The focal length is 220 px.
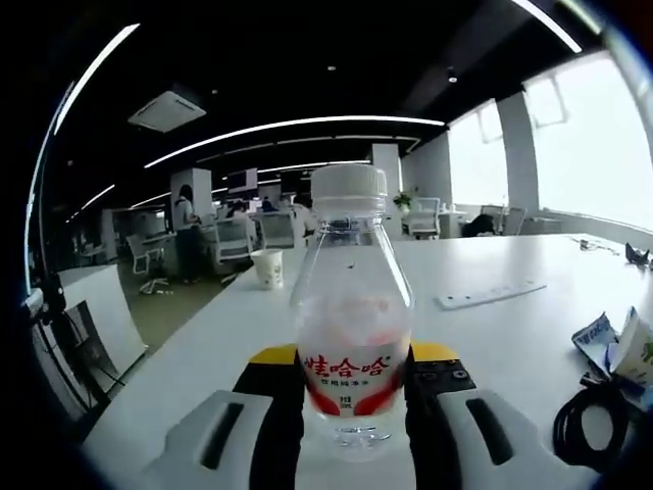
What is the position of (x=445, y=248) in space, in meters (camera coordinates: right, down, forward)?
(0.366, -0.013, 0.741)

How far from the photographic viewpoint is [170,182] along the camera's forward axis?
3906 mm

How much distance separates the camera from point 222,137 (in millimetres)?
3349

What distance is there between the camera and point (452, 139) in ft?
11.939

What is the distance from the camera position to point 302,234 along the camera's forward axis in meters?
2.461

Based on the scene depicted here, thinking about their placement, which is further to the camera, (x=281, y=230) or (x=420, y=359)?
(x=281, y=230)

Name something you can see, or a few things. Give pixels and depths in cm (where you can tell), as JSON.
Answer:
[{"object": "black cable coil", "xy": [587, 419]}, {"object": "clear water bottle", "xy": [352, 327]}, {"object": "paper cup", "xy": [267, 267], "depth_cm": 44.1}, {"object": "white power strip", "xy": [490, 295], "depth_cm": 33.9}]

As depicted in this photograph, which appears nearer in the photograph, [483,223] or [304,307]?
[304,307]

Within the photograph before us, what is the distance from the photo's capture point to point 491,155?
8.615 feet

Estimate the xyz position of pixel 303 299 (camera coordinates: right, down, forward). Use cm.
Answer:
(-1.8, 1.9, 8.6)

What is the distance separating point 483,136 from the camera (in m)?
2.705

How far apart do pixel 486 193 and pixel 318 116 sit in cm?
332.5

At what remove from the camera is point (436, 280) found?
450 mm

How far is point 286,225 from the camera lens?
2.288 m

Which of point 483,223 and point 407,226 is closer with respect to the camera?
point 483,223

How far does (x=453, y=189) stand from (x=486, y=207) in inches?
68.16

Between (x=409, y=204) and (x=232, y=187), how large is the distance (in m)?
2.764

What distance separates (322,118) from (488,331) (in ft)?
13.916
